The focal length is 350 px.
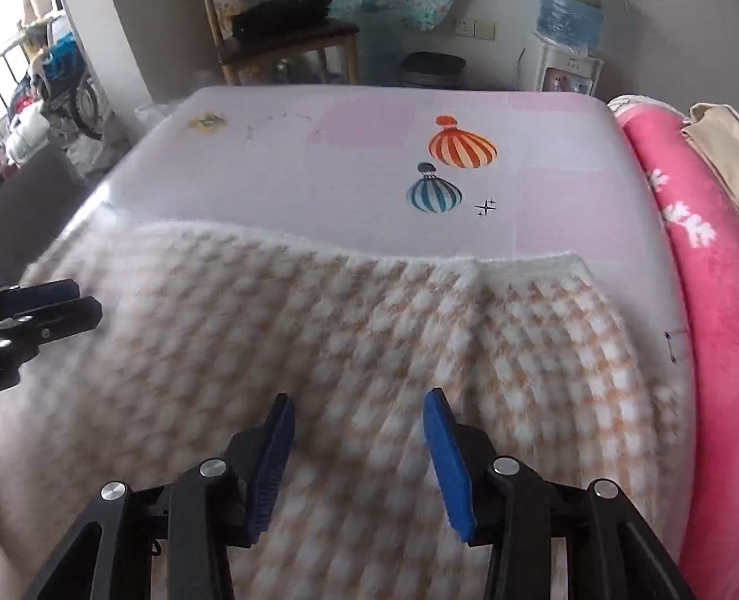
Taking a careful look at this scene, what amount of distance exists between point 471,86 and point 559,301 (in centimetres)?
157.4

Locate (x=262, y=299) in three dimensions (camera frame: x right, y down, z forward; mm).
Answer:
(-45, 0, 145)

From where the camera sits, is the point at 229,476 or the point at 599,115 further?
the point at 599,115

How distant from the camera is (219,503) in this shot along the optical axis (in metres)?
0.065

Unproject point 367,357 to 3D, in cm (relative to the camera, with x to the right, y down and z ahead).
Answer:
(-0.1, 2.2, 13.5)

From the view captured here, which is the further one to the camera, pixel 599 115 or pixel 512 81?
pixel 512 81

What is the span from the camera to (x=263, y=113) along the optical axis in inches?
13.98

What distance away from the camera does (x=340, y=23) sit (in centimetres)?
81.8

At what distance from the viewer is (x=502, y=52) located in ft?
3.845

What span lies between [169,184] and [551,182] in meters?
0.349

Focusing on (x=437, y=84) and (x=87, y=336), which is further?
(x=437, y=84)

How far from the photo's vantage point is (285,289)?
0.148 metres

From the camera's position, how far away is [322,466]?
0.113 metres

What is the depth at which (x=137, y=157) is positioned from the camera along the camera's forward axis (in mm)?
337

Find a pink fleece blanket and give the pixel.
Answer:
(731,338)

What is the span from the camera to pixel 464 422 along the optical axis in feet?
0.382

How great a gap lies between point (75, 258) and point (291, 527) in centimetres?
23.9

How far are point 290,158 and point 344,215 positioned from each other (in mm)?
99
